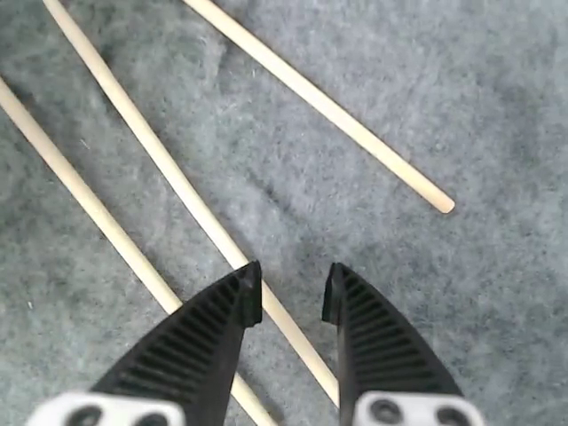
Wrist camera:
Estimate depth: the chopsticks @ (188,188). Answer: 14.1 centimeters.
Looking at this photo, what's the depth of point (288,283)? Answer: Roughly 14.2 centimeters.
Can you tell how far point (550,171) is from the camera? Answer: I'd estimate 14.6 centimeters.
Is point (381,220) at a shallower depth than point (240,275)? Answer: no
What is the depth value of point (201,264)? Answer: It's about 14.2 centimeters away.
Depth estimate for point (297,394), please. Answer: Looks like 14.1 centimeters.
